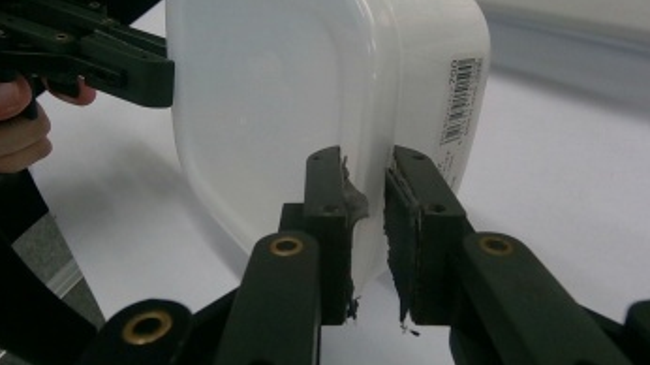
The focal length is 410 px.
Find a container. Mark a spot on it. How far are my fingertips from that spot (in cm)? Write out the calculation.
Where the fingertips would meet: at (362, 181), depth ~ 11.2 cm
Container: at (329, 49), depth ~ 11.3 cm
Ahead = object depth - fingertip depth = 11.3 - 11.2 = 0.1 cm
Right of the fingertips ~ -0.9 cm
Down from the fingertips ~ -3.6 cm
Straight-line distance = sqrt(ahead**2 + right**2 + down**2) = sqrt(0.1**2 + (-0.9)**2 + (-3.6)**2) = 3.7 cm
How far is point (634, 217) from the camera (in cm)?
17.7
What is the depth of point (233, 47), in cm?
16.7
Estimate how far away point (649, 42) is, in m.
0.21
